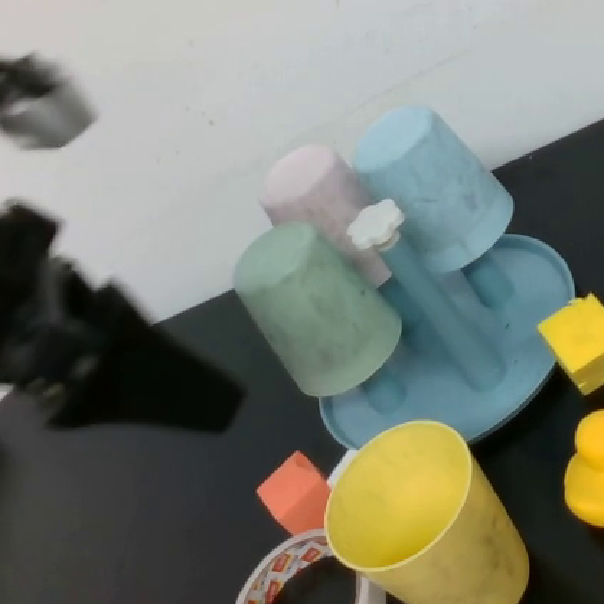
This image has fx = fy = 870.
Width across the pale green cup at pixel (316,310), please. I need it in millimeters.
54 mm.
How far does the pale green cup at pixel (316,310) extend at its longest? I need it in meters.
0.086 m.
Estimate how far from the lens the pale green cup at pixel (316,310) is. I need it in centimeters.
39.9 cm.
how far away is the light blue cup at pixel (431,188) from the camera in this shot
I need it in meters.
0.425 m.
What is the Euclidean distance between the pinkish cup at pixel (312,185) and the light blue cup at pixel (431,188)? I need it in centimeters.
5.9 cm.
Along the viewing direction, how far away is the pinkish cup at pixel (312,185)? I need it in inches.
17.0 in.
